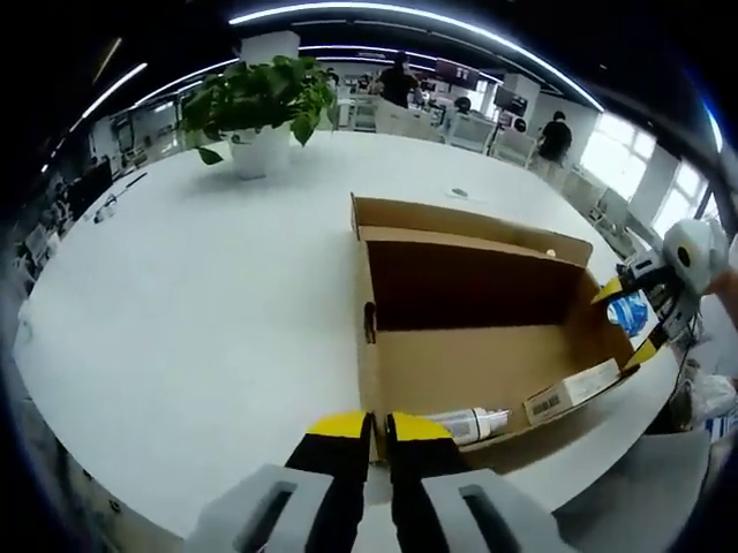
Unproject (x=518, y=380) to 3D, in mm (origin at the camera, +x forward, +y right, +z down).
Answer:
(217, 146, 85)

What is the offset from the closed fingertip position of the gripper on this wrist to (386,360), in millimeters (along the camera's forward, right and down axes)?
(92, 8, 4)

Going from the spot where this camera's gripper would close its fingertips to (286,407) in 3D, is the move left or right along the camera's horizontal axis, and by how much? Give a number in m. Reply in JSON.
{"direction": "left", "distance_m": 0.076}

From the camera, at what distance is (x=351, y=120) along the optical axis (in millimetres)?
2376

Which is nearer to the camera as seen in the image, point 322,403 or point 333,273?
point 322,403

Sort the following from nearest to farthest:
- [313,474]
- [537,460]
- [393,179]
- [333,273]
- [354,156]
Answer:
[313,474], [537,460], [333,273], [393,179], [354,156]

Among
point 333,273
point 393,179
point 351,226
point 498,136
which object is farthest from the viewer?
point 498,136

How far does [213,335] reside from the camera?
0.208 meters

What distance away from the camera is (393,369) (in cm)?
21.1

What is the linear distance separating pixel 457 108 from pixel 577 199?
2.866 meters

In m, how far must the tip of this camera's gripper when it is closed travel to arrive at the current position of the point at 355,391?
0.082

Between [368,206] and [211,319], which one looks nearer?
[211,319]

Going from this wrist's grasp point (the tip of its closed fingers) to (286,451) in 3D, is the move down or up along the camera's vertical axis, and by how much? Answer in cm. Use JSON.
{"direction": "down", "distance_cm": 6.9}

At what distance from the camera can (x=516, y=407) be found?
7.76 inches

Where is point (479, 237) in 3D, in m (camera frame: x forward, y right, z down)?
(0.355, 0.157, -0.100)

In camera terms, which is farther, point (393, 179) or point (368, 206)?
point (393, 179)

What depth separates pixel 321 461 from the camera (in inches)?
2.65

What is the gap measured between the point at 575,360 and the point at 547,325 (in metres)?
0.066

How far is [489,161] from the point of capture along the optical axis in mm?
853

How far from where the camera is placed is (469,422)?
160mm

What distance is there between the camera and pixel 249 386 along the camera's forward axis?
184 mm

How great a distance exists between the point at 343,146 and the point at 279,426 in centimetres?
76.6

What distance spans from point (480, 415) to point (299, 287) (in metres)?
0.225

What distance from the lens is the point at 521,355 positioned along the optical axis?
0.239m

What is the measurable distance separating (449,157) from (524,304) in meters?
0.712

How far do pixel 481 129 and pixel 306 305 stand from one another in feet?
8.983

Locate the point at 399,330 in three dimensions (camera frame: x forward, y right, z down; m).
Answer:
(0.238, 0.019, 0.029)
